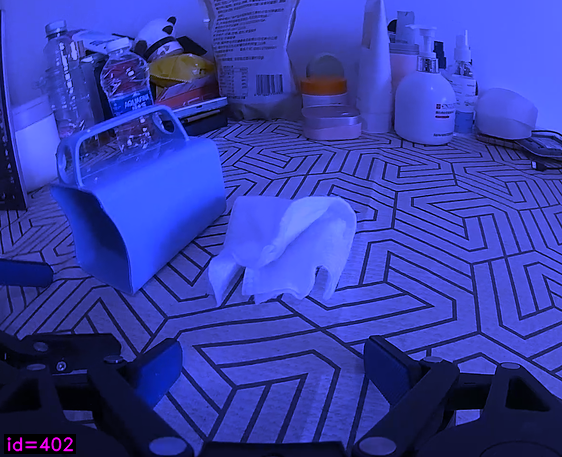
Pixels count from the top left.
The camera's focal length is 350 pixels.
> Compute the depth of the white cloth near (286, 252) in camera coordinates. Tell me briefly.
Approximately 19.2 centimeters.
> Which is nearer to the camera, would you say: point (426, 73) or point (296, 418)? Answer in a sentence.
Point (296, 418) is closer to the camera.
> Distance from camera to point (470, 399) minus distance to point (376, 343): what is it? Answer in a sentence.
My estimate is -4.2 centimeters.
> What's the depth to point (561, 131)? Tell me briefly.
About 44.5 centimeters.
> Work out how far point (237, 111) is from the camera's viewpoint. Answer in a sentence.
Point (237, 111) sits about 50.3 centimeters away.
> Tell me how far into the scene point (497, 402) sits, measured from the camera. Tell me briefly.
Estimated at 6.2 centimeters.
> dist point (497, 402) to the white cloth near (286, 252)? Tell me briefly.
About 14.0 centimeters, straight-line.
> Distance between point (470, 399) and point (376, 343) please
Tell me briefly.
4.6 centimeters or so.
